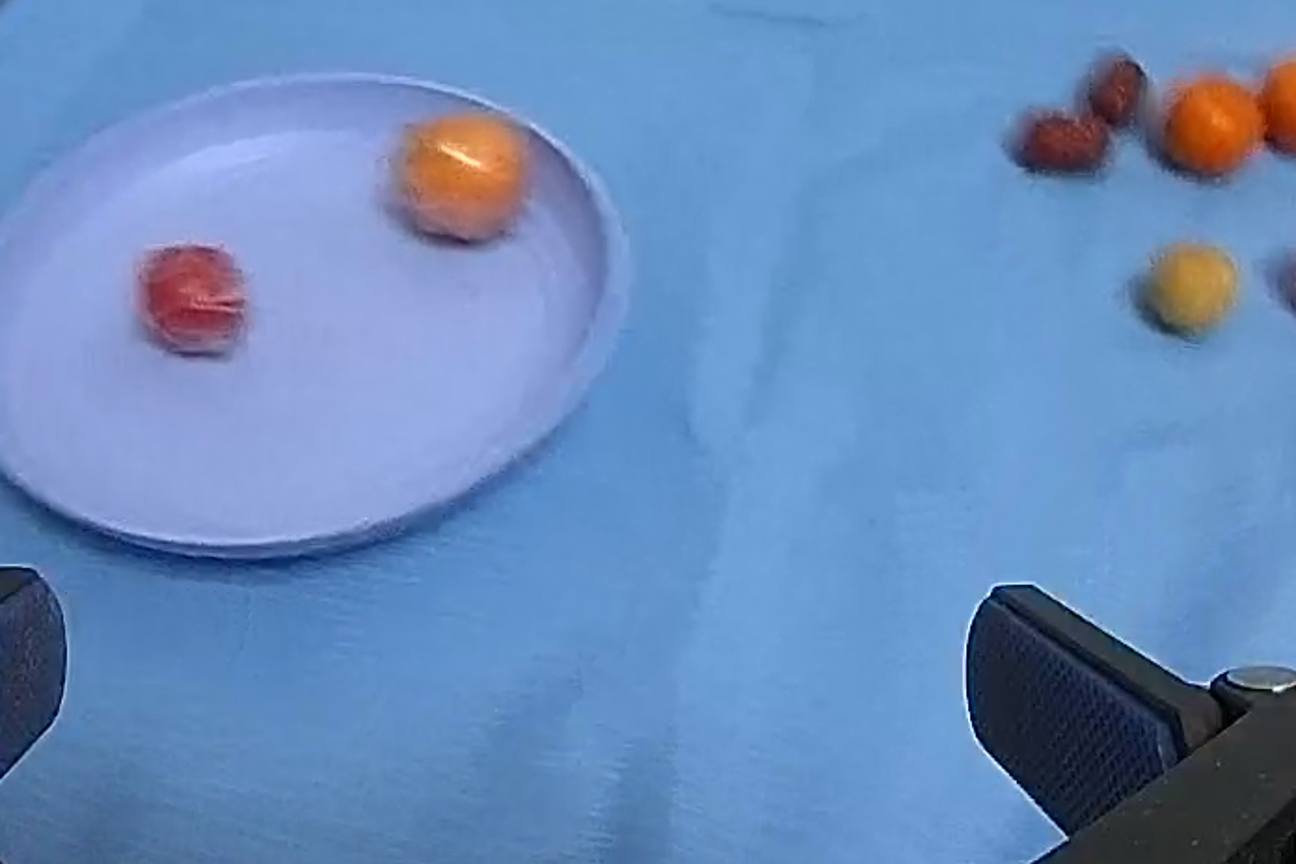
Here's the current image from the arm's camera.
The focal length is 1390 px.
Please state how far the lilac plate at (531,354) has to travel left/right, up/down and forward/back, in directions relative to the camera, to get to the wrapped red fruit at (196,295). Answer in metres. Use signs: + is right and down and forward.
[-0.098, -0.017, 0.000]
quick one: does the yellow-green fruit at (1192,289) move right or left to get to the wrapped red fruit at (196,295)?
left
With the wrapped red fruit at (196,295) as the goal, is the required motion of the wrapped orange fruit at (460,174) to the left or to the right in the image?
left
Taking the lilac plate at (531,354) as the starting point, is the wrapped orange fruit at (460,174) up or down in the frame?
up
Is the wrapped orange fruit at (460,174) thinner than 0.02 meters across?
No
